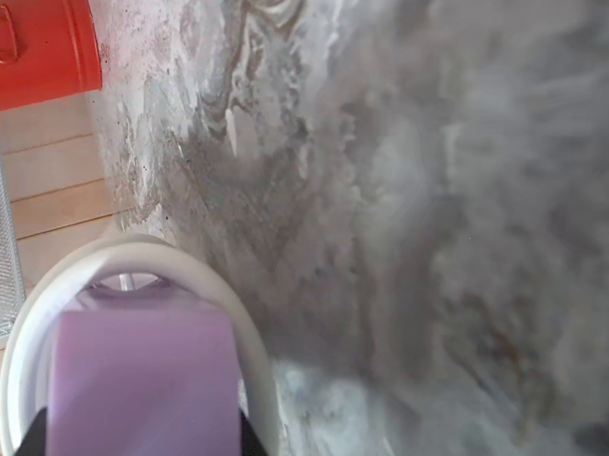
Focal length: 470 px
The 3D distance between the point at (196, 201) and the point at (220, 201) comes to 3.1 centimeters.
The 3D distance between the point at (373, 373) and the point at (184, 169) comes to 11.6 centimeters.
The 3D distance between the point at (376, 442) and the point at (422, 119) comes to 6.4 centimeters.
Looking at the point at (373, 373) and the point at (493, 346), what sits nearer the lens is the point at (493, 346).
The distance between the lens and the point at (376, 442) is 10.7 centimeters.
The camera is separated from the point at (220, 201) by 15.6 centimeters.
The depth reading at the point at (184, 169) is 18.7 centimeters.
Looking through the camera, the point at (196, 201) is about 18.3 centimeters away.
